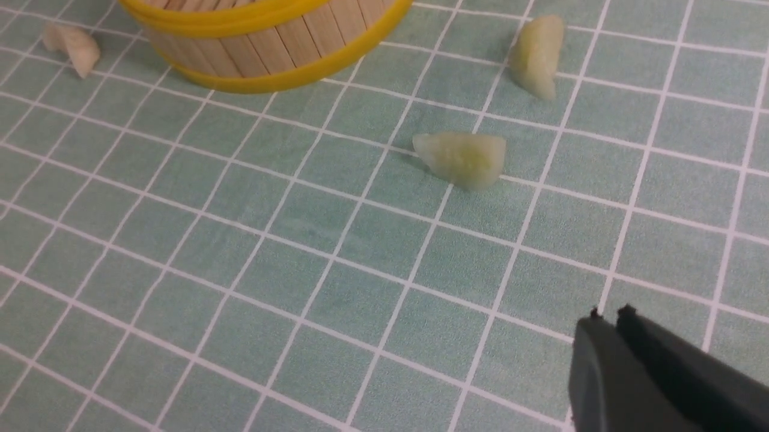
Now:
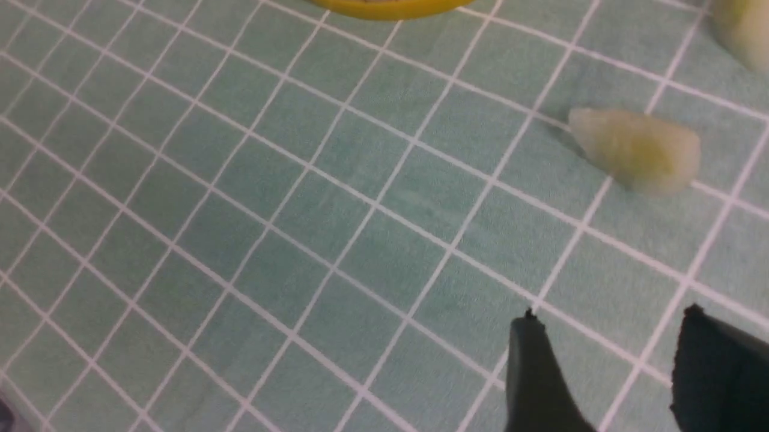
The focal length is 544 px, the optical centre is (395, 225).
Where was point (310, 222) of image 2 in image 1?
[206, 258]
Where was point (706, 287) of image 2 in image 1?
[532, 248]
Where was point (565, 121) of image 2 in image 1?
[412, 149]
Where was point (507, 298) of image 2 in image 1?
[383, 286]
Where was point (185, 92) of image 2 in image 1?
[82, 168]
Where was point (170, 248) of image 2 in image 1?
[71, 305]
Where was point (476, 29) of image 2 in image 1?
[337, 93]
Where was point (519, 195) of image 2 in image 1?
[384, 207]
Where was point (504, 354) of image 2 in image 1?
[386, 329]
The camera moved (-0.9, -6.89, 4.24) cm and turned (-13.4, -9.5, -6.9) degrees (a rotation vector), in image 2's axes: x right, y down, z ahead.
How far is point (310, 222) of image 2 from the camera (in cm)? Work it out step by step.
Match in image 1: (206, 258)
Lens distortion: small
With the camera's turn undone = (206, 258) rotated by (13.4, 9.5, 6.9) degrees = (305, 114)
Disparity in y = 114 - 222 = -108 px
Pixels from centre = 114 - 225 = -111 px
Depth = (focal length × move down - pixels from centre × move ahead) / disparity = (544 × (-6.89) - (-111) × 4.24) / (-108) = (-3748.16 - (-470.64)) / (-108) = -3277.52 / (-108) = 30.3 cm
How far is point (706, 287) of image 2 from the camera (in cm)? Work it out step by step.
Match in image 1: (532, 248)
Lens distortion: small
With the camera's turn undone = (532, 248) rotated by (13.4, 9.5, 6.9) degrees = (640, 141)
Disparity in y = 141 - 287 = -146 px
Pixels from centre = 141 - 225 = -84 px
Depth = (focal length × move down - pixels from centre × move ahead) / disparity = (544 × (-6.89) - (-84) × 4.24) / (-146) = (-3748.16 - (-356.16)) / (-146) = -3392 / (-146) = 23.2 cm
